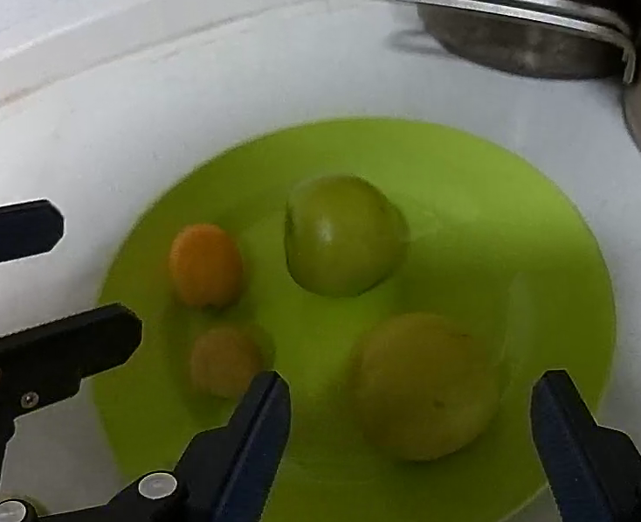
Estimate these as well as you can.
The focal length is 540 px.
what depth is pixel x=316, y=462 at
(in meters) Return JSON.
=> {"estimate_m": 0.184}
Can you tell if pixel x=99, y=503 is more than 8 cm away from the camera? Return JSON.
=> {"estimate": true}
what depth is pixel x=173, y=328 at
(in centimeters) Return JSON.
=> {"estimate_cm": 23.0}
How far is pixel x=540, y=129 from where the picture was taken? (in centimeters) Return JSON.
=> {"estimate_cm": 29.1}
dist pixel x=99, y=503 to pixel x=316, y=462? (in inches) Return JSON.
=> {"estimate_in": 3.7}
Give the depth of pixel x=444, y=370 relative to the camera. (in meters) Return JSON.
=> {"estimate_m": 0.154}
